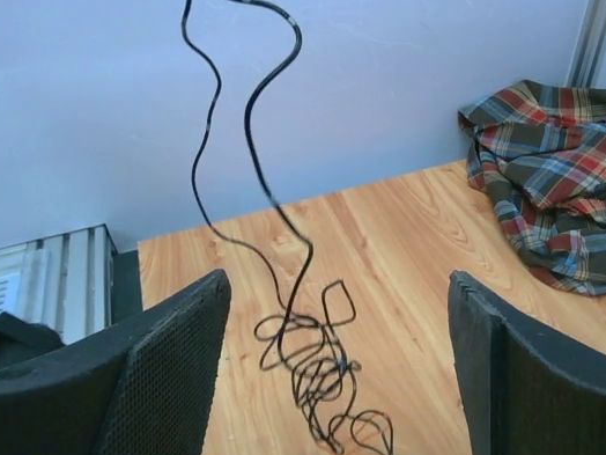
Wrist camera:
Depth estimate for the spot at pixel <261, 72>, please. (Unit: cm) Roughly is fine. ~60 cm
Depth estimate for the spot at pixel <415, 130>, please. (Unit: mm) ~716 mm
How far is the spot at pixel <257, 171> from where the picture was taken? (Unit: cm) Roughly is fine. ~68 cm
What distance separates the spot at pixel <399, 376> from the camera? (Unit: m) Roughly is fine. ~0.46 m
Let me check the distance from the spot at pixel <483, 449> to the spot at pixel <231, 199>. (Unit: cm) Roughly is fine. ~62 cm
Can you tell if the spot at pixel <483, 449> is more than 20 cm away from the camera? nope
